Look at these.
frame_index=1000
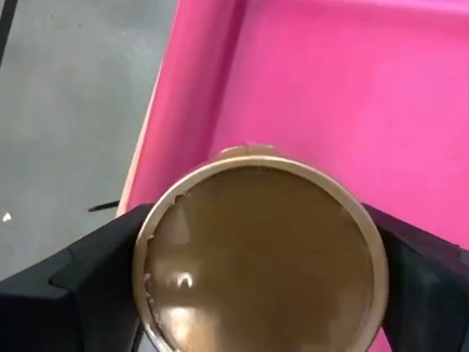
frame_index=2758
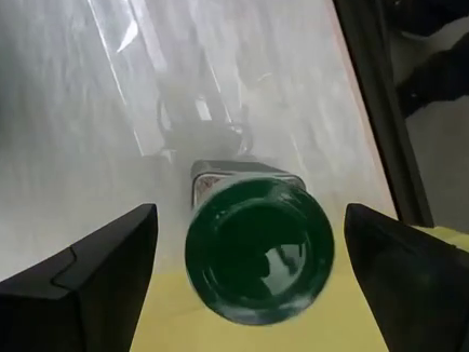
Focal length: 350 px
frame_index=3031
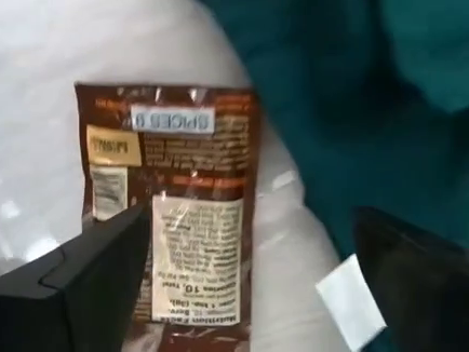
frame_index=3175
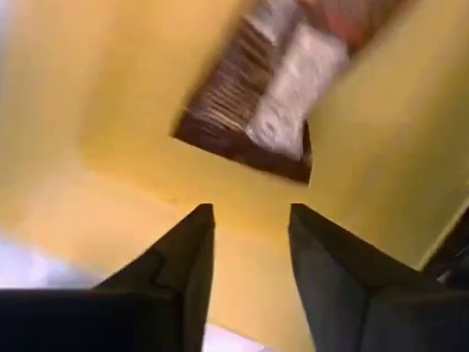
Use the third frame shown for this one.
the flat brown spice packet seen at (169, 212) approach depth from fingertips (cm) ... 4.0
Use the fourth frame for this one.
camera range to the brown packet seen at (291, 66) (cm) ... 17.3
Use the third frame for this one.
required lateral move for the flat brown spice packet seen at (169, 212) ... left
